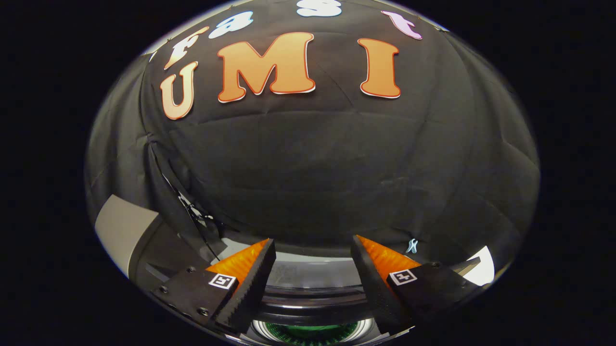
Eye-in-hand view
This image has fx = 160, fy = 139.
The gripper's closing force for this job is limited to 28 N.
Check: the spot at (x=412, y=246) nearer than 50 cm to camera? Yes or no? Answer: no
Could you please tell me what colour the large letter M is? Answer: Orange-tan
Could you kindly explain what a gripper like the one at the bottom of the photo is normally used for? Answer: It is normally used for grasping, holding and moving objects.
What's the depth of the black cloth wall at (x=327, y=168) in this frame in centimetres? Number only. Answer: 61.6
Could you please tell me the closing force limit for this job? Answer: The closing force limit for this job is 28 N.
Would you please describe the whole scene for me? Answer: This is a wide, round fisheye view of a dark cloth backdrop with decorative letters across its upper part, including a large M and I. Two dark gripper jaws with coloured inner faces and square printed tags reach in from the bottom. Some pale and shiny surfaces are visible near the lower edge.
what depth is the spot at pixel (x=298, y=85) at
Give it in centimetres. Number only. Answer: 42.7
